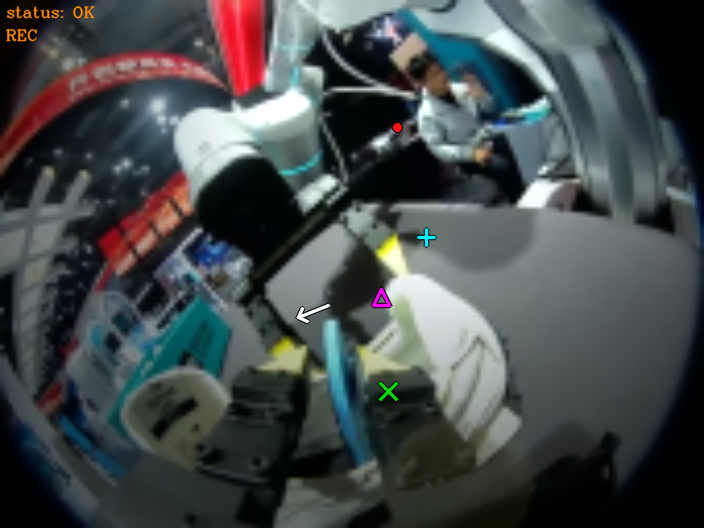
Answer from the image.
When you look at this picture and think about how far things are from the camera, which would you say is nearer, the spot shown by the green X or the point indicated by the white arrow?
spot shown by the green X
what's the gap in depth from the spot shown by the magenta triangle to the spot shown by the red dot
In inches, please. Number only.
80.6
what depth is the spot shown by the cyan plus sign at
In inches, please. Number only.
15.0
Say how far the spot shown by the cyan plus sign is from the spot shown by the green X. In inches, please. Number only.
13.6
